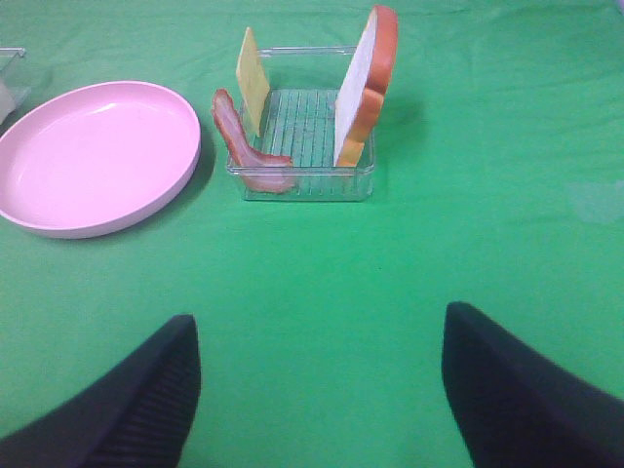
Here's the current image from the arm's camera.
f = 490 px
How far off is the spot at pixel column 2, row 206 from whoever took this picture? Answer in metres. 0.446
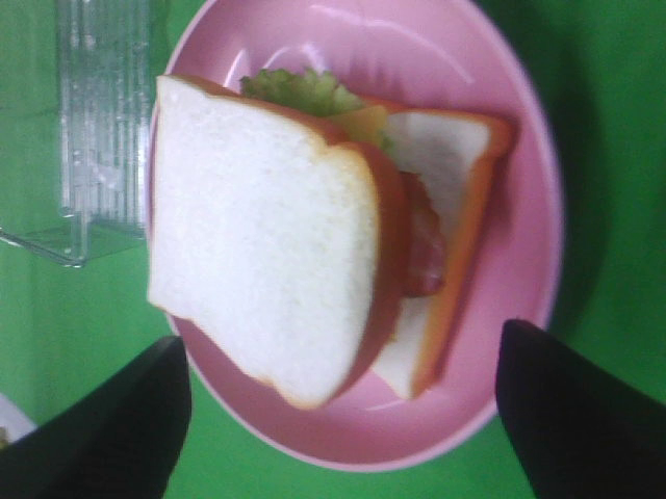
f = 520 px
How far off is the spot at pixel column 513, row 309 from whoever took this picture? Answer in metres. 0.184
